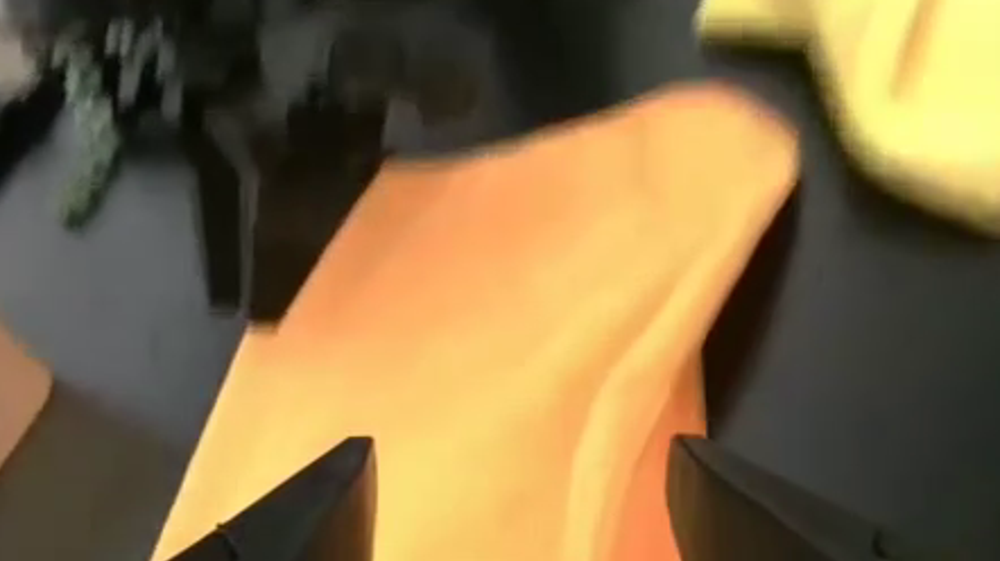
Looking at this frame, how far are the fingertips from the cloth at column 962, row 30? Reply in plain English. From the fingertips, the distance to the cloth at column 962, row 30 comes to 20.4cm.
Looking at this frame, how far are the fingertips from the towel at column 485, row 340? Reply in plain English. From the fingertips, the distance to the towel at column 485, row 340 comes to 14.0cm.
